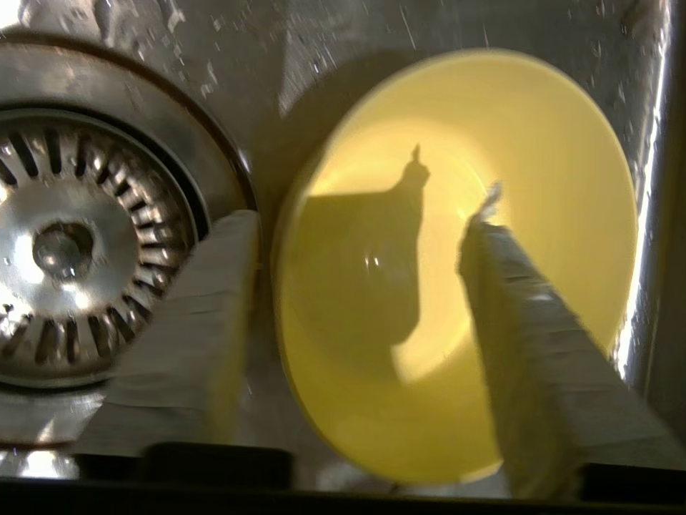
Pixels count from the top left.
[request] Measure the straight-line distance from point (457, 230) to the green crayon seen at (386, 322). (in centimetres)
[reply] This image doesn't seem to have a green crayon in it.
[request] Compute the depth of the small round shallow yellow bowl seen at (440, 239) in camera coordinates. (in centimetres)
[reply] 17.6 centimetres
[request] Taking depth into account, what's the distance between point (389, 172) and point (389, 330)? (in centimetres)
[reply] 5.8 centimetres
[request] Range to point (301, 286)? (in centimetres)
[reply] 15.9 centimetres
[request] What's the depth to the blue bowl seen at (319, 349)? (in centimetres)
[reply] The camera can't see the blue bowl from here.
